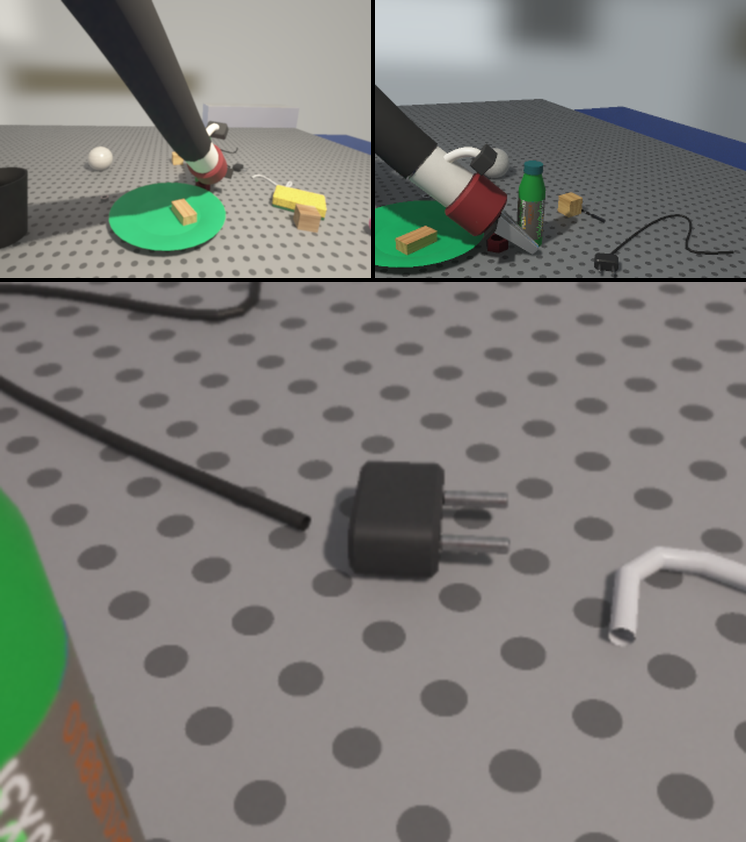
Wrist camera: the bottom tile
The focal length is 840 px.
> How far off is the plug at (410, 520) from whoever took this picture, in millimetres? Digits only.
208
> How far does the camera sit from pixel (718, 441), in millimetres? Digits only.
262
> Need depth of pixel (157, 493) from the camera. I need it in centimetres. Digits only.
24.9
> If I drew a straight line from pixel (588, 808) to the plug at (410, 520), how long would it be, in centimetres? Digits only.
7.9
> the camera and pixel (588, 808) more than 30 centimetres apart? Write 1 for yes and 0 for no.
0
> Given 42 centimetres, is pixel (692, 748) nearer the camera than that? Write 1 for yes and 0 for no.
1
